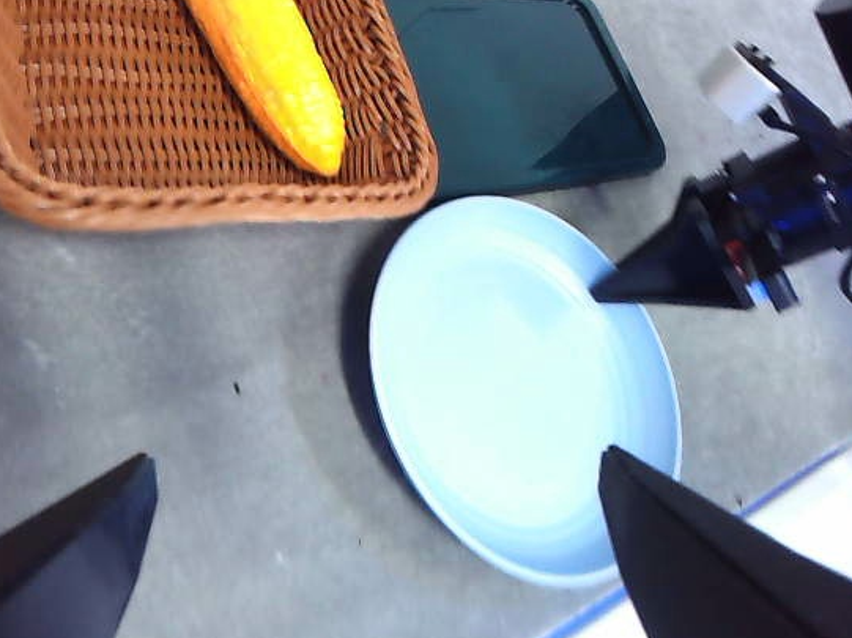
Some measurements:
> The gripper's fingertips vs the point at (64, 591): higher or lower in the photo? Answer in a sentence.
In the photo, the gripper's fingertips appear higher than the point at (64, 591).
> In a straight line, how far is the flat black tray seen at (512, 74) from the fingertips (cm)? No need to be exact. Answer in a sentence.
The distance separating the flat black tray seen at (512, 74) from the fingertips is 42 cm.
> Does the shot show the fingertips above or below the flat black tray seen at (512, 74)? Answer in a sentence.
In the shot, the fingertips are below the flat black tray seen at (512, 74).
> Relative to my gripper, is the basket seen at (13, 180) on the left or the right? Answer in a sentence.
The side of the gripper that the basket seen at (13, 180) is on is the left.
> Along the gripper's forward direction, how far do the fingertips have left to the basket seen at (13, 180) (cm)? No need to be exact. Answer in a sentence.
Only counting the approach direction, the basket seen at (13, 180) is forward of the fingertip plane by 13 cm.
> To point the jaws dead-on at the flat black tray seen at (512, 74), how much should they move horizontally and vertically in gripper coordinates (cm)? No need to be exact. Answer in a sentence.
The sideways and vertical offset from the gripper's axis to the flat black tray seen at (512, 74) is 9 cm right and 4 cm up.
